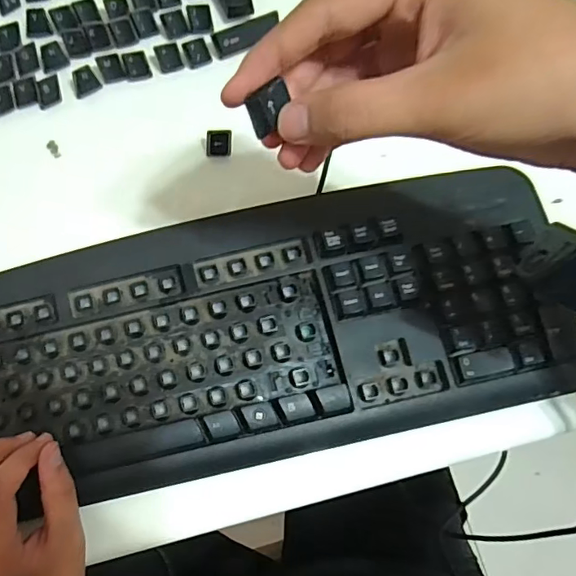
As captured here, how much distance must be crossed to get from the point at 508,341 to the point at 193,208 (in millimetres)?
223

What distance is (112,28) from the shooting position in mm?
387

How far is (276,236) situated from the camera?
13.80 inches

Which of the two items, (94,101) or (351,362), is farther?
(94,101)

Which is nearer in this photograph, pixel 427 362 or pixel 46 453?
pixel 46 453

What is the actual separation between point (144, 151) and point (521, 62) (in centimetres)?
25.2

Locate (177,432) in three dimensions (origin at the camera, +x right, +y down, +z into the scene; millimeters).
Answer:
(-69, 90, 293)

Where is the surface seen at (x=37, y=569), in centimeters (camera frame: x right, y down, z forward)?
(-12.9, 14.8, 21.9)

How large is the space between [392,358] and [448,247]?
0.079 metres

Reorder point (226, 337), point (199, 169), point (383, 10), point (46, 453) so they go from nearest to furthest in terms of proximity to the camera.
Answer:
point (383, 10) → point (46, 453) → point (226, 337) → point (199, 169)

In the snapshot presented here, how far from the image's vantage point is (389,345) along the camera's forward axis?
1.129ft

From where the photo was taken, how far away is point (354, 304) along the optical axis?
0.335m

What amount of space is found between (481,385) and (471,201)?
0.403 feet

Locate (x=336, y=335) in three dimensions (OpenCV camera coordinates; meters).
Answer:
(0.028, 0.034, 0.334)

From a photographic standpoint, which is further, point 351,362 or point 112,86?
point 112,86

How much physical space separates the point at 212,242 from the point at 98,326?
9.3 centimetres

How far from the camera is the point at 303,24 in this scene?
0.208 m

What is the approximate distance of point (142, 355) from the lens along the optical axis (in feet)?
1.023

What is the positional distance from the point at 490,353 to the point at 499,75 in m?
0.194

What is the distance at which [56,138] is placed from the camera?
14.35 inches

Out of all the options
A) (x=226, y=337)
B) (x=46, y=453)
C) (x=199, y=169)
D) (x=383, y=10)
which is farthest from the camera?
(x=199, y=169)

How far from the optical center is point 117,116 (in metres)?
0.381

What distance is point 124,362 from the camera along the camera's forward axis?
0.308 metres
